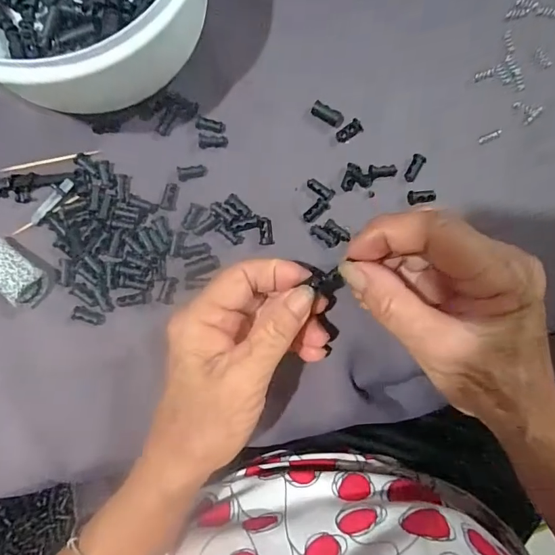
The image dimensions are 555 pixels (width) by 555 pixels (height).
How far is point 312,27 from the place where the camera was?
0.891 ft

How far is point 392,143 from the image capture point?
0.883ft

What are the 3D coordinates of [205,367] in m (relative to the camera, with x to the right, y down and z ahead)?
(-0.035, 0.044, 0.206)

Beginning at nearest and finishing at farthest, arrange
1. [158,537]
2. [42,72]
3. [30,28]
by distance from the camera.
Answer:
1. [42,72]
2. [158,537]
3. [30,28]

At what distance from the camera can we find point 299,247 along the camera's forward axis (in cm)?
26.3

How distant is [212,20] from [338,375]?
0.757 feet

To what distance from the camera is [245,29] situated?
266mm

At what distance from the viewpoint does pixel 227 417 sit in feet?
0.655

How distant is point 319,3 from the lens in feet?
0.888

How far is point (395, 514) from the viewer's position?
254 mm

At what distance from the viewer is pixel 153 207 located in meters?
0.263

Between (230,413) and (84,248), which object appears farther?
(84,248)

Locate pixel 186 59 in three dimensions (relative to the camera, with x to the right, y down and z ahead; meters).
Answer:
(-0.056, -0.134, 0.261)

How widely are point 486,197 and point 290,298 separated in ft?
0.485

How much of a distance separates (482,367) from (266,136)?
0.183m

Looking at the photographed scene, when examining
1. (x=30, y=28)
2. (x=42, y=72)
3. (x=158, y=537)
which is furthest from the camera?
(x=30, y=28)

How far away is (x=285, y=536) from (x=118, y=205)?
0.223 meters

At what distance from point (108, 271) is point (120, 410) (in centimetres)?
8.6

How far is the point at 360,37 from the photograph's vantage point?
272 millimetres

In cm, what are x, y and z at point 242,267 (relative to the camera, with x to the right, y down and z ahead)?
(-1.8, -0.6, 22.5)

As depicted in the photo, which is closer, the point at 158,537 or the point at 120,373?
the point at 158,537

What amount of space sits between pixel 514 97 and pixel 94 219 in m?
0.276
